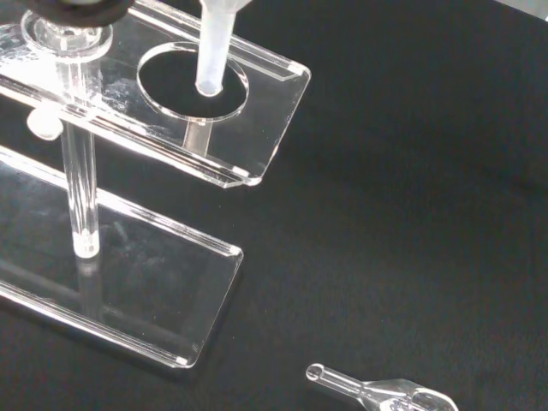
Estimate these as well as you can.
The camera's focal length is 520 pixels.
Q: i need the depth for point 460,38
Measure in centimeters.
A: About 64cm
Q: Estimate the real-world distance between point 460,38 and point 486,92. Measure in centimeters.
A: About 9cm
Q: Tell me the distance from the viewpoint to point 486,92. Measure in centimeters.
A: About 59cm
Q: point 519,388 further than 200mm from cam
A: Yes
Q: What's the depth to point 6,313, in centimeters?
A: About 33cm
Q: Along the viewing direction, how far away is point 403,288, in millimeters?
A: About 410mm
